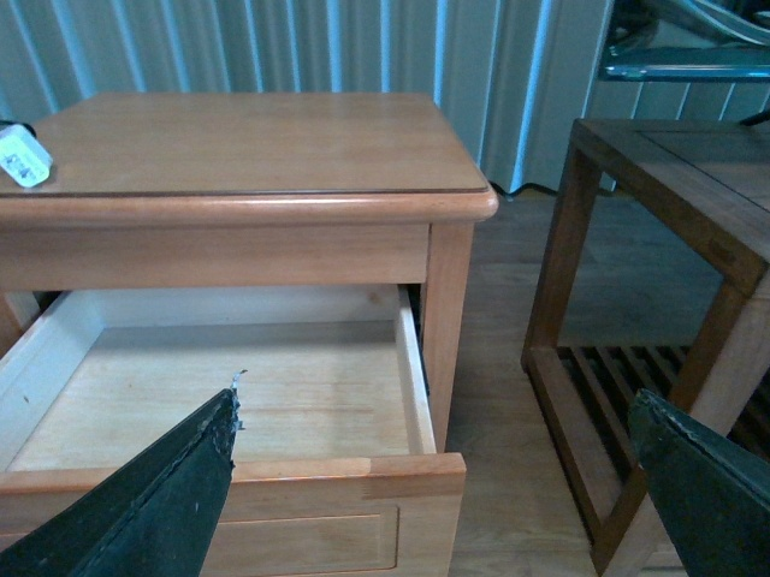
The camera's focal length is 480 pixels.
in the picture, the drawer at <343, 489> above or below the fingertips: Below
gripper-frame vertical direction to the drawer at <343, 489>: Down
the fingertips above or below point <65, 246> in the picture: Below
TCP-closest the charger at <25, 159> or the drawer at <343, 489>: The drawer
